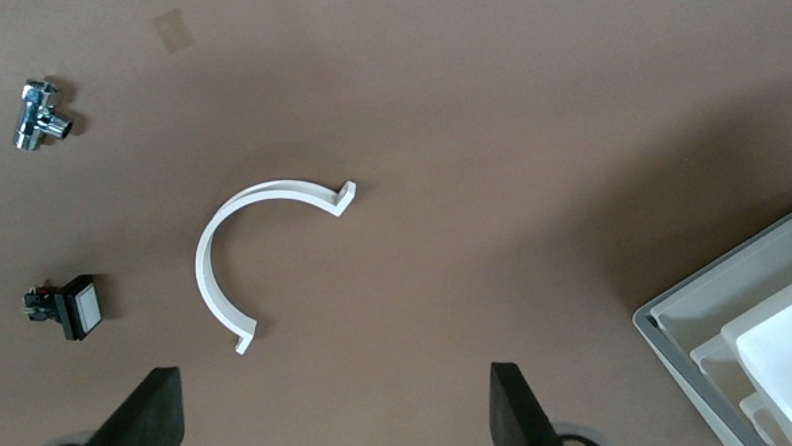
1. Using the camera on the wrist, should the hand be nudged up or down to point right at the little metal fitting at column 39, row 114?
up
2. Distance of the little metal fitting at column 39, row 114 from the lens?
around 414 mm
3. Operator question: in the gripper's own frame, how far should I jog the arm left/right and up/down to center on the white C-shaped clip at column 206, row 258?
left 140 mm, down 37 mm
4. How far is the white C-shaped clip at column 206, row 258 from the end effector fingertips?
around 334 mm
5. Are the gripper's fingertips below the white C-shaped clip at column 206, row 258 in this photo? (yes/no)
yes
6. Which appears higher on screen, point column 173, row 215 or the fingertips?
point column 173, row 215
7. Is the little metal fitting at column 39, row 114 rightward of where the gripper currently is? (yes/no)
no
